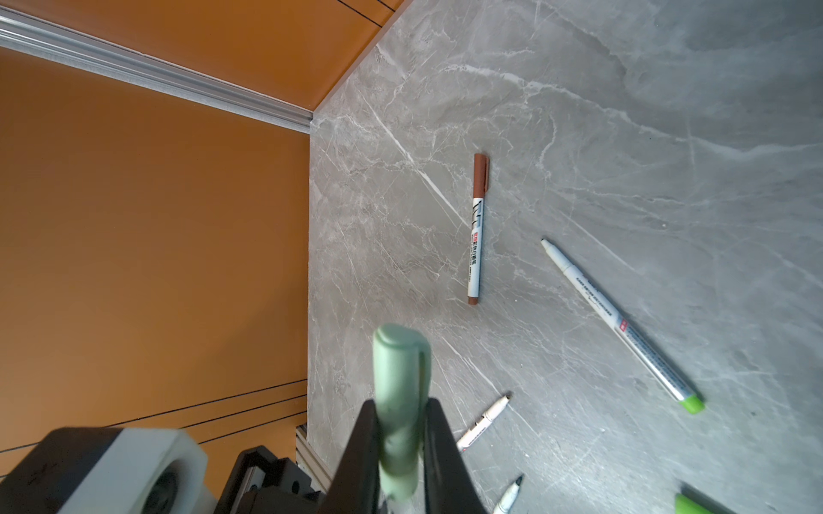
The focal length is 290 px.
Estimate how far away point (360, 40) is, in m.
0.524
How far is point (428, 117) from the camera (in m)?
0.361
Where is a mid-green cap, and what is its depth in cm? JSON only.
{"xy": [692, 404], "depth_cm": 16.4}
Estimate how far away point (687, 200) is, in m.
0.174
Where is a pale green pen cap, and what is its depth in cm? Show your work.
Position in the image: (401, 352)
Opposite edges: (376, 412), (423, 412)
Span in the image = 423 - 376 = 47 px
True span ≈ 1.3 cm
Distance = focal length · true span / span in the image = 290 · 1.3 / 47 = 8.0 cm
